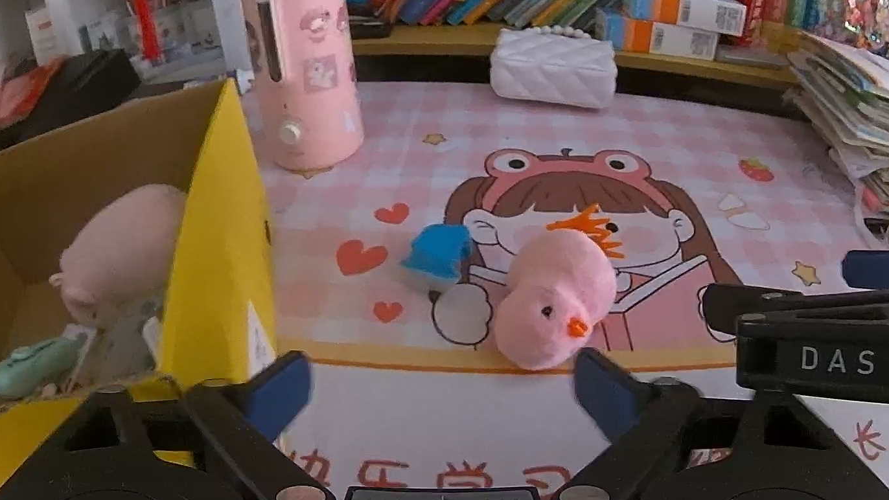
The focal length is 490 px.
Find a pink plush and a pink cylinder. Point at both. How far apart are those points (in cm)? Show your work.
Pink plush: pixel (563, 276), depth ≈ 22.4 cm
Pink cylinder: pixel (297, 22), depth ≈ 30.5 cm
Offset across the image ≈ 23.4 cm
Depth offset = 30.5 − 22.4 = 8.1 cm
Straight-line distance = √(offset across the image² + depth offset²) = √(23.4² + 8.1²) = 24.8 cm
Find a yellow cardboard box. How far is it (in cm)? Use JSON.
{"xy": [70, 180], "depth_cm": 25.1}
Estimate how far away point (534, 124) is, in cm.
43.6
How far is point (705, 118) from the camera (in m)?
0.453
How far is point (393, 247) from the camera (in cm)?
31.3
